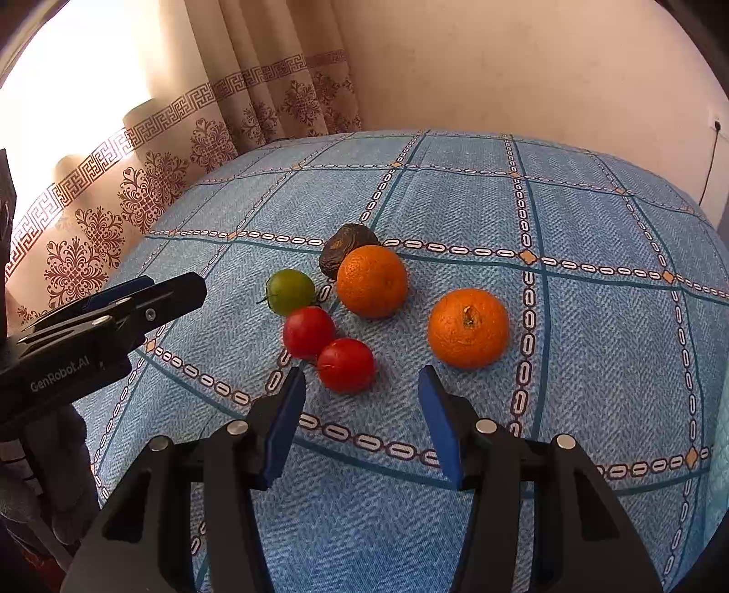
the depth at the spot at pixel x=398, y=161? Report lengths in inches.
11.1

what is distance of the spot at pixel x=327, y=535 to the camera
Report lengths in inches.
3.5

Give me the range from the camera to the spot at pixel x=477, y=362. Report lengths in inches.
4.5

Which is closest to the camera between the spot at pixel x=393, y=259 and the spot at pixel x=494, y=342?
spot at pixel x=494, y=342

camera to the spot at pixel x=585, y=338 distance pls
Report lengths in inches.
4.6

Depth estimate for the spot at pixel x=152, y=232, please. Report lengths in inches.
12.5

Report the point-to-point distance between the spot at pixel x=152, y=232 and the spot at pixel x=477, y=362. Report lengths in inches.
16.9

I'm wondering how far the spot at pixel x=398, y=161 is from the spot at pixel x=494, y=342. Report lengths in inches.
9.6

